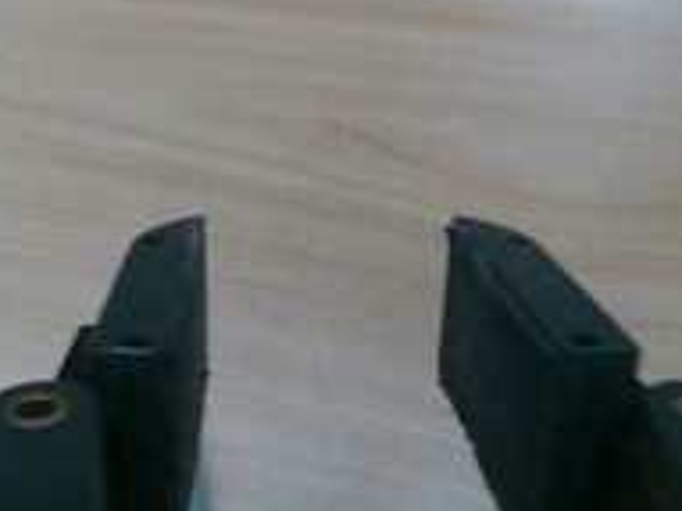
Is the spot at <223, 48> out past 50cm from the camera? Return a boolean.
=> False
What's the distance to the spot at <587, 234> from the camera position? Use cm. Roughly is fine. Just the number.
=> 18
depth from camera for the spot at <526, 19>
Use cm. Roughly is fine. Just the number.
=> 22
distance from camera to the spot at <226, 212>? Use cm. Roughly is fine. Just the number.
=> 18
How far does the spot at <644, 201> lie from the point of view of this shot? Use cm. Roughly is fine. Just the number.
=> 19
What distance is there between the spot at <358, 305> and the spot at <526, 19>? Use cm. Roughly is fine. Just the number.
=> 10
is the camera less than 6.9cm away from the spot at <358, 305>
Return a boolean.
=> False
